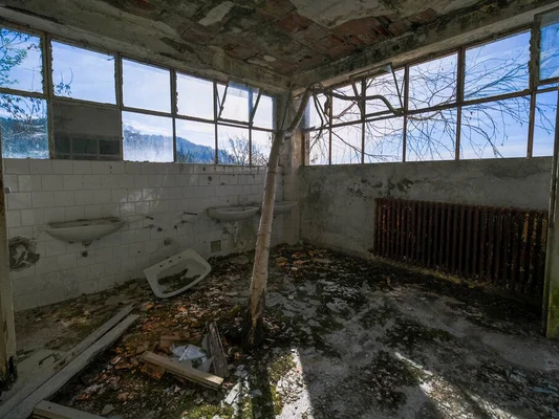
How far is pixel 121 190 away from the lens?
3034 mm

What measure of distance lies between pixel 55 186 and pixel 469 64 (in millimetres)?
4449

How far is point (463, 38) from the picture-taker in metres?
2.99

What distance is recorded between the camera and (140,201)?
10.5 ft

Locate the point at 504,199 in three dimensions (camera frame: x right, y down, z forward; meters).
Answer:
(2.22, -0.10, 2.89)

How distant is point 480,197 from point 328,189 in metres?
1.98

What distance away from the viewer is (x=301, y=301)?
2.81 m

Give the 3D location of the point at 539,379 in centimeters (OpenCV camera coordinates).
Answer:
(157, 103, 177)

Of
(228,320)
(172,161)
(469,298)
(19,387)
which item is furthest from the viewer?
(172,161)

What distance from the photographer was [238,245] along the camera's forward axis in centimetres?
431

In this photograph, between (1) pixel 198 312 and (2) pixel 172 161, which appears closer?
(1) pixel 198 312

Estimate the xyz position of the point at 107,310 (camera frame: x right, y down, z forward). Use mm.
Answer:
(-1623, 955, 2570)

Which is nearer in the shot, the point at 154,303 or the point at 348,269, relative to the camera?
the point at 154,303

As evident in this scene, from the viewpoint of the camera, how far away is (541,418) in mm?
1488

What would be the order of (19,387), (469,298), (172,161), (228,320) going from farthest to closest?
(172,161), (469,298), (228,320), (19,387)

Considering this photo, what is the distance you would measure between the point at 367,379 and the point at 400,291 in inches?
59.8

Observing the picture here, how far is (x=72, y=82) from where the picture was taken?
2.73m

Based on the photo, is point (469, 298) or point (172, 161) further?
point (172, 161)

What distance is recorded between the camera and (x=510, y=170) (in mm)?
2830

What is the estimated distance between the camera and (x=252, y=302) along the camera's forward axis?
6.77 feet

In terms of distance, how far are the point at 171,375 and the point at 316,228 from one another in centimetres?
336

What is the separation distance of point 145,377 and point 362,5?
3476 mm

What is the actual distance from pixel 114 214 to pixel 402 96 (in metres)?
3.72
